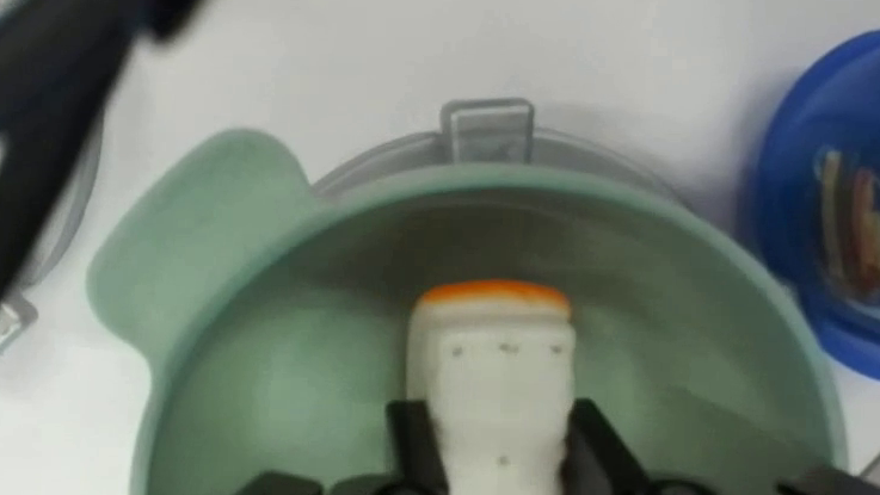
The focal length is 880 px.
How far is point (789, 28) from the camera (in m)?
0.194
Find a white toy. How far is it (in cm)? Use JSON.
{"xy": [497, 384], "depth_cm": 15.9}
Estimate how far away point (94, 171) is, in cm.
20.0
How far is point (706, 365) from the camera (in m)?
0.164
